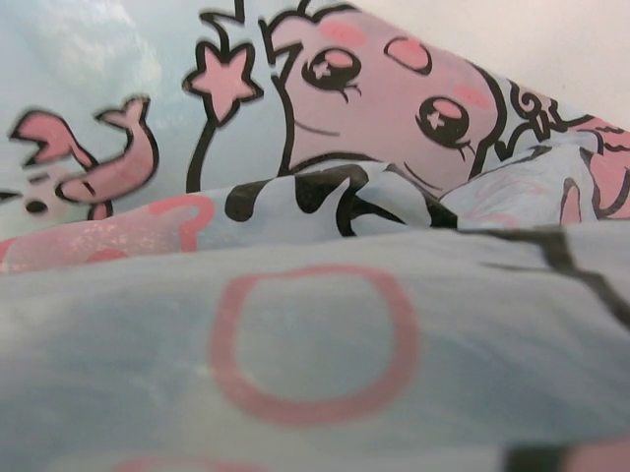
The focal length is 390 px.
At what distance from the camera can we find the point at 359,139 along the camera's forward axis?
7.79 inches

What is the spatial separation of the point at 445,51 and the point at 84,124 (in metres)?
0.20

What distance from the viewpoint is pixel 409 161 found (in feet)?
0.64

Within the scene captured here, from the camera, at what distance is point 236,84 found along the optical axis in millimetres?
208

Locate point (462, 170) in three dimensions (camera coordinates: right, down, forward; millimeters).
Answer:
(73, -30, 194)

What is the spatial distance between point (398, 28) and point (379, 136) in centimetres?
6.0

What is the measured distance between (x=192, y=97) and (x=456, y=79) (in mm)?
140

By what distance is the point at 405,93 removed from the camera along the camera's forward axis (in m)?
0.20

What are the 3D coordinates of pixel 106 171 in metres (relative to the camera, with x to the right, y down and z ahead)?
(-0.113, -0.031, 0.208)

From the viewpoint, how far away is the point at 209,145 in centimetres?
20.5

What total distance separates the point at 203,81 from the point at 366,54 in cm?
8.9

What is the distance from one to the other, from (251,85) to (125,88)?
0.07m

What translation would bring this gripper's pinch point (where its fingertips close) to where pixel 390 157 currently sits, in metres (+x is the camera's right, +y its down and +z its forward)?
(0.038, -0.053, 0.047)

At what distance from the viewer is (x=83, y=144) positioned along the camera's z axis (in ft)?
0.70

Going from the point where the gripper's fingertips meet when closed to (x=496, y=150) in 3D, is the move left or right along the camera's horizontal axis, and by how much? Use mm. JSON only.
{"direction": "right", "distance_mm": 92}

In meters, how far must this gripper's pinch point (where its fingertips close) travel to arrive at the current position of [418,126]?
0.10

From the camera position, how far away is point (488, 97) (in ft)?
0.66

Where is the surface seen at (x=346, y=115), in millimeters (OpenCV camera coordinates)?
(15, -59, 200)

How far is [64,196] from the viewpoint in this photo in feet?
0.68

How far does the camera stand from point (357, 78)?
203 millimetres

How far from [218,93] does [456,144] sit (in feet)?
0.42
